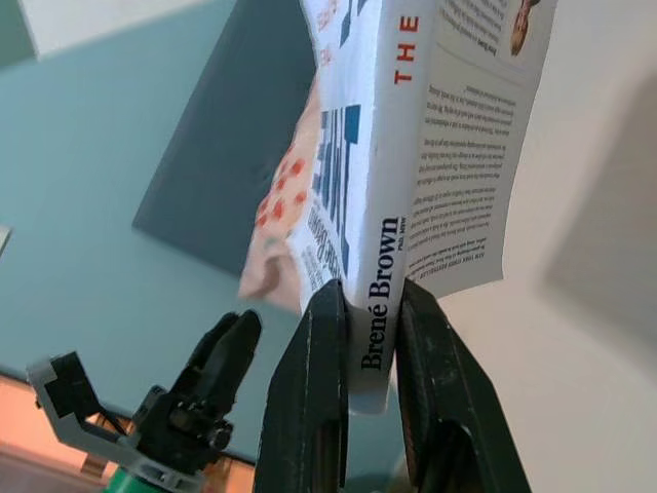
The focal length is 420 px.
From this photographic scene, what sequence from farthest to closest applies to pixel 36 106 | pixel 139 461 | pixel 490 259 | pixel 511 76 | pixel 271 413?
pixel 36 106, pixel 139 461, pixel 490 259, pixel 511 76, pixel 271 413

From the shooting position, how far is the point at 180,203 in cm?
88.0

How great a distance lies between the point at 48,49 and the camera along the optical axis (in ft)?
2.796

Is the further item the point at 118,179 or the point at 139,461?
the point at 118,179

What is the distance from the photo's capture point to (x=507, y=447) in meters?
0.063

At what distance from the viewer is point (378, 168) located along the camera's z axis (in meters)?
0.078

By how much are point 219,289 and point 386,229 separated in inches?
35.88

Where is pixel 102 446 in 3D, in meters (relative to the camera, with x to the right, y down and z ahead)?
(-0.137, 0.122, 0.249)

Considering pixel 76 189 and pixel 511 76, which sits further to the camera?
pixel 76 189

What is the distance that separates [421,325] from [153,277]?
93.3cm

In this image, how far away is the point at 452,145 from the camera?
0.128m

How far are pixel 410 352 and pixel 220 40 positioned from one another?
3.097 feet

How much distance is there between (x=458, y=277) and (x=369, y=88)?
0.331 ft

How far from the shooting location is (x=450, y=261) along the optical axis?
15.1 cm

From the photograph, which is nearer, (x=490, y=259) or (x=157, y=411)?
(x=490, y=259)

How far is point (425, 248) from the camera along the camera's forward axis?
0.445ft

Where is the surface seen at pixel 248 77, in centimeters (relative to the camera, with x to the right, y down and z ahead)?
(-17.1, -34.9, 87.9)

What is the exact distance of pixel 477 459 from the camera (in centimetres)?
6.1

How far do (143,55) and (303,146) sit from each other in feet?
1.353

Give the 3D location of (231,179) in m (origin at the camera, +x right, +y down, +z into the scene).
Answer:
(-0.209, -0.135, 0.887)

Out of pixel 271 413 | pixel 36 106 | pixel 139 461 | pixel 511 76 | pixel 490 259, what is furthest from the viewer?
pixel 36 106

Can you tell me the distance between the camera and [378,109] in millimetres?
76

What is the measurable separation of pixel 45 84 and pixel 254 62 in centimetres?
43.6
